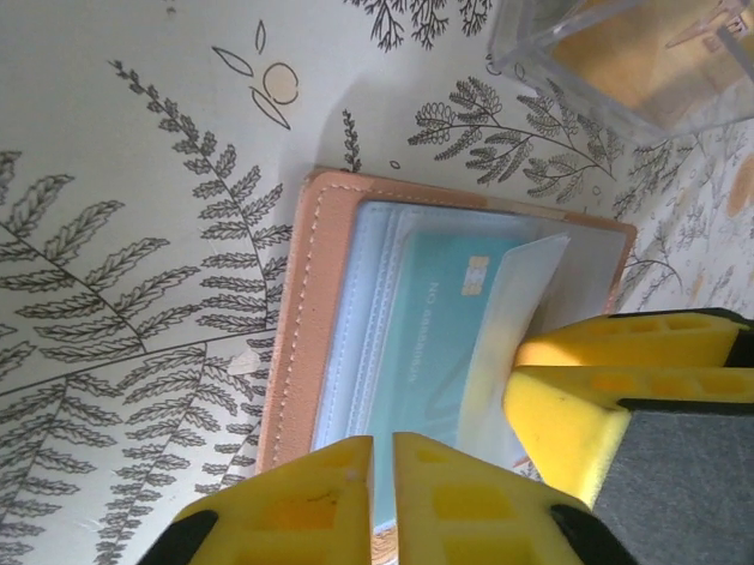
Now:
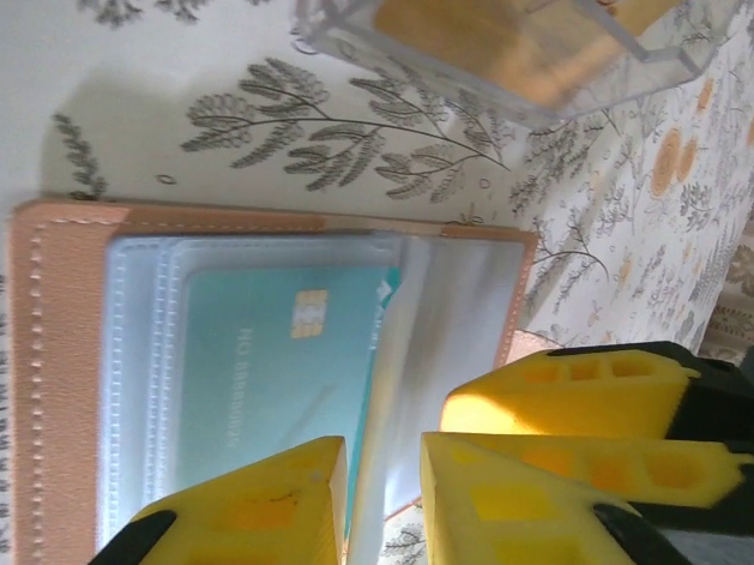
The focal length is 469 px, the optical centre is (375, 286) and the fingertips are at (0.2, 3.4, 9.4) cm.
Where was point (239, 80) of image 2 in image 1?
[449, 93]
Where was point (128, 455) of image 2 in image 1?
[346, 377]
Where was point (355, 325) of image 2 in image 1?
[502, 291]
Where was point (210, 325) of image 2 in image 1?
[413, 277]
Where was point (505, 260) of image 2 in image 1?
[610, 250]
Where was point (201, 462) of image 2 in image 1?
[390, 391]
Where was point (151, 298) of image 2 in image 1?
[380, 250]
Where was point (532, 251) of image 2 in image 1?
[628, 254]
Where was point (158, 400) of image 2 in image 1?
[373, 334]
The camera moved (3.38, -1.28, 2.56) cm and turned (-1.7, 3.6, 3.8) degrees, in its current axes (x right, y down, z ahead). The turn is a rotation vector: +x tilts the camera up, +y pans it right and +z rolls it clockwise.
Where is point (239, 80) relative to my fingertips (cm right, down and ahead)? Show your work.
In image 1: (449, 93)
Lens distortion: small
Without the rotation = (449, 93) rotated by (1.7, -3.6, -3.8) degrees = (406, 74)
Disparity in x = 406 - 239 = 167 px
Pixels from centre = 406 - 375 = 31 px
Depth = (focal length * move right - pixels from centre * move ahead) / disparity = (469 * 3.38 - 31 * 2.56) / 167 = (1585.22 - 79.36) / 167 = 1505.86 / 167 = 9.0 cm
Right of the camera = (x - centre x) * depth / focal length = (239 - 375) * 9.0 / 469 = -2.6 cm
Down from the camera = (y - centre y) * depth / focal length = (80 - 286) * 9.0 / 469 = -4.0 cm
From the fingertips = (right, down, depth) - fingertips = (-2.6, -4.0, 9.0) - (0.2, 3.4, 9.4) = (-2.8, -7.4, -0.4) cm
Between the fingers? no
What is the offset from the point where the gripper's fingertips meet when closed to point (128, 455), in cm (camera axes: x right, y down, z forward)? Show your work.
In image 1: (346, 377)
Lens distortion: small
Without the rotation = (346, 377) rotated by (1.7, -3.6, -3.8) degrees = (322, 366)
Disparity in x = 322 - 128 = 194 px
Pixels from centre = 322 - 375 = -53 px
Depth = (focal length * move right - pixels from centre * move ahead) / disparity = (469 * 3.38 - (-53) * 2.56) / 194 = (1585.22 - (-135.68)) / 194 = 1720.9 / 194 = 8.9 cm
Right of the camera = (x - centre x) * depth / focal length = (128 - 375) * 8.9 / 469 = -4.7 cm
Down from the camera = (y - centre y) * depth / focal length = (455 - 286) * 8.9 / 469 = 3.2 cm
From the fingertips = (right, down, depth) - fingertips = (-4.7, 3.2, 8.9) - (0.2, 3.4, 9.4) = (-4.9, -0.2, -0.5) cm
Between the fingers? maybe
